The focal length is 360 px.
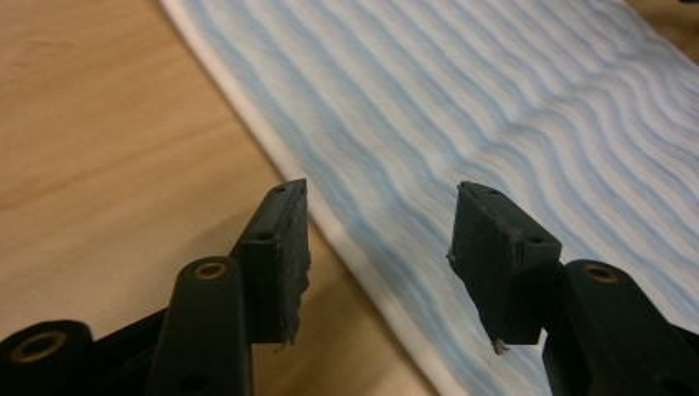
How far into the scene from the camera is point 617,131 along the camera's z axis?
188mm

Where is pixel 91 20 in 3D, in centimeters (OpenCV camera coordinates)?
(-11.7, -8.1, 16.2)

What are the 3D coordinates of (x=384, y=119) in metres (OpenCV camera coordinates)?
(0.017, -0.035, 0.163)

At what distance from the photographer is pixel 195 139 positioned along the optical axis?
0.477ft

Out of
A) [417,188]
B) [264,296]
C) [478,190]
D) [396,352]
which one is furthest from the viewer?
[417,188]

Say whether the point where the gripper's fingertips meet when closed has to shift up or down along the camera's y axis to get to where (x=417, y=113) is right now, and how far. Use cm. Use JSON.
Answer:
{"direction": "up", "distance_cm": 4.6}

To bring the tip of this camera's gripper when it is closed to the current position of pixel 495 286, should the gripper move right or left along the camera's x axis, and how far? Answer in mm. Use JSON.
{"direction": "right", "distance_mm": 23}

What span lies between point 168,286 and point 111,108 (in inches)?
3.14

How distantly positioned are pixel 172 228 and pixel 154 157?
3.1 centimetres

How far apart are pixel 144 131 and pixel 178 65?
0.037 meters

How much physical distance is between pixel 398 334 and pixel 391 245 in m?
0.032

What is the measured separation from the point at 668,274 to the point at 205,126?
0.208 metres

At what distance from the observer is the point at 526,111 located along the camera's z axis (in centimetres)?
18.2

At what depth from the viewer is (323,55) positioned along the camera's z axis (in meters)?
0.173

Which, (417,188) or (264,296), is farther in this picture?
(417,188)

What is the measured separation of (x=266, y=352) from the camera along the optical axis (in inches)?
4.61

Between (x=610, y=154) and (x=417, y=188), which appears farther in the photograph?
(x=610, y=154)

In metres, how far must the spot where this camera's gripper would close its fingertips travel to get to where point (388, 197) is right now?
0.034

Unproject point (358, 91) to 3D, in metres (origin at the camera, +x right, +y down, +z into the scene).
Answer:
(0.005, -0.050, 0.167)

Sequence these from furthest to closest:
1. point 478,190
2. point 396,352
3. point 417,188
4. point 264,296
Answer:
1. point 417,188
2. point 396,352
3. point 478,190
4. point 264,296

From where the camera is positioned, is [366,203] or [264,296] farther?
[366,203]

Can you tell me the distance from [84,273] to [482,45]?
0.212 meters

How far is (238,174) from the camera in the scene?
0.142 meters

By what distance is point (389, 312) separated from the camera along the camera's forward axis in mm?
127

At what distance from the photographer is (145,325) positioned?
0.065 meters

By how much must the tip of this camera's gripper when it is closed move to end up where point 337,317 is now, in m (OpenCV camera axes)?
(-0.014, 0.036, 0.013)

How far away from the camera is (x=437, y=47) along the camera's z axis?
19.1cm
